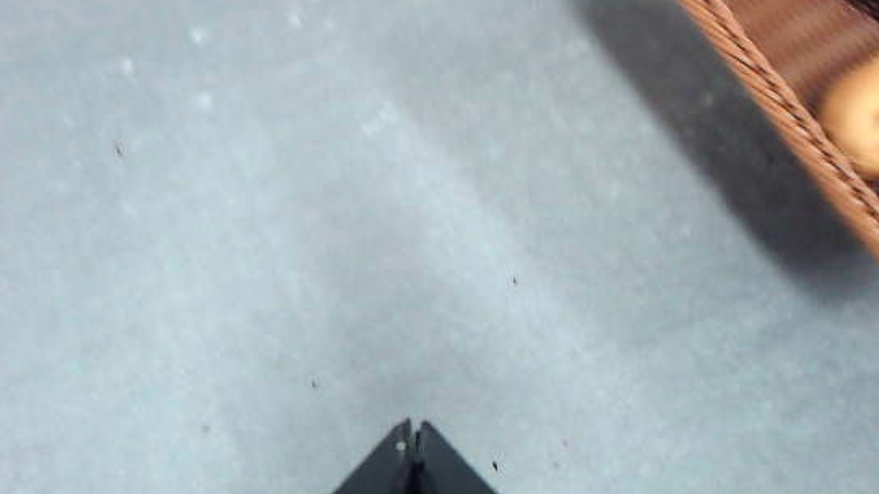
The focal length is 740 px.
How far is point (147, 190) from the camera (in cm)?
55.8
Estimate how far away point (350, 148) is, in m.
0.549
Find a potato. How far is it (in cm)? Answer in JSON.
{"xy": [873, 108], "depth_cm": 42.1}
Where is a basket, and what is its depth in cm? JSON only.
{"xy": [785, 34], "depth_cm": 48.1}
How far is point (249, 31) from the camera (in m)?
0.621
